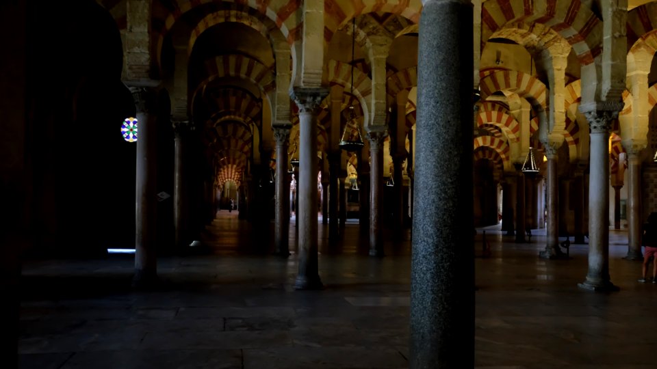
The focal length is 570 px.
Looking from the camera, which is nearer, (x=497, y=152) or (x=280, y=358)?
(x=280, y=358)

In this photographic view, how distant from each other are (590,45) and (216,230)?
11.9 m

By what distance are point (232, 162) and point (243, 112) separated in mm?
15823

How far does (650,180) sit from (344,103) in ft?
32.4

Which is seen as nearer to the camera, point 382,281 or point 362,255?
point 382,281

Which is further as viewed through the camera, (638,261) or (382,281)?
(638,261)

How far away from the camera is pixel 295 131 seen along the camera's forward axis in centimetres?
1827

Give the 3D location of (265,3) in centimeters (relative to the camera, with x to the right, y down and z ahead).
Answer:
(-71, -204, 638)

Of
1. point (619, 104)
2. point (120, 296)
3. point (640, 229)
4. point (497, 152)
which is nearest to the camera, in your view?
point (120, 296)

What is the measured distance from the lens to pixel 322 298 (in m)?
5.36

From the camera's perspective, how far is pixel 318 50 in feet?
19.8

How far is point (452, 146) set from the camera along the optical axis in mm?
2146

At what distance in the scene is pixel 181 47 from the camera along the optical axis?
852 cm

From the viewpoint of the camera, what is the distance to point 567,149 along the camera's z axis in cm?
1812

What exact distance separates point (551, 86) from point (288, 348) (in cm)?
752

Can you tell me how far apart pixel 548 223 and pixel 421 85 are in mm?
8365

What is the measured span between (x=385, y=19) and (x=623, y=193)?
1753cm

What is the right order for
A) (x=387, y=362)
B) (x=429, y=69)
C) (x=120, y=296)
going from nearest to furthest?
1. (x=429, y=69)
2. (x=387, y=362)
3. (x=120, y=296)

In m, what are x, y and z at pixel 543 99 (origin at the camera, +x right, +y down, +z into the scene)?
(4.18, -1.65, 10.98)

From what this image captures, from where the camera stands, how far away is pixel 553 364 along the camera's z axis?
324cm

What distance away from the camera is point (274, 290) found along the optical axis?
5.73 meters

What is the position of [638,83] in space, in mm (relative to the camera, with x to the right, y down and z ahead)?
(5204, -1693, 9492)

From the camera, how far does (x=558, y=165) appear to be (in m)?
18.8
